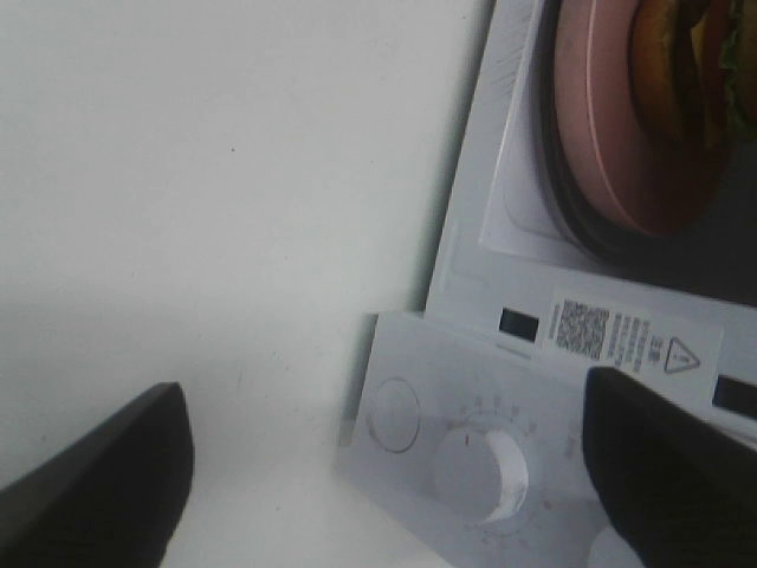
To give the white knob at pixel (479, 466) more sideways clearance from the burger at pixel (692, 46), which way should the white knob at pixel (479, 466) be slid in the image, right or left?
Left
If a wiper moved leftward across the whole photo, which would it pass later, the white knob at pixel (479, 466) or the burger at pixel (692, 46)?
The white knob
